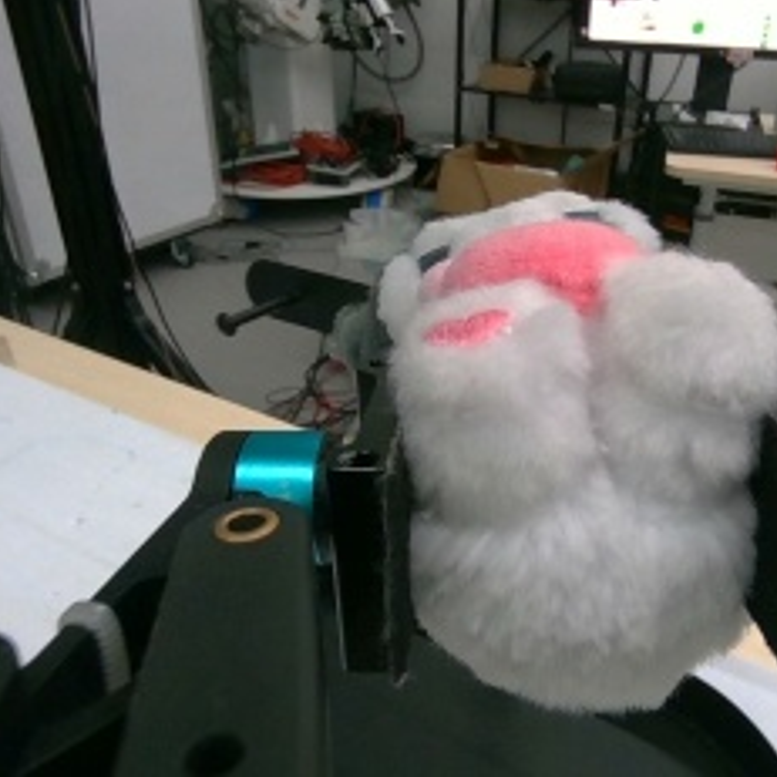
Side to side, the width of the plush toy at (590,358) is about 4.1 cm.
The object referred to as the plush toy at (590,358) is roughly 6.7 cm long.
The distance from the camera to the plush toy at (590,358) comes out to 8.7 cm.
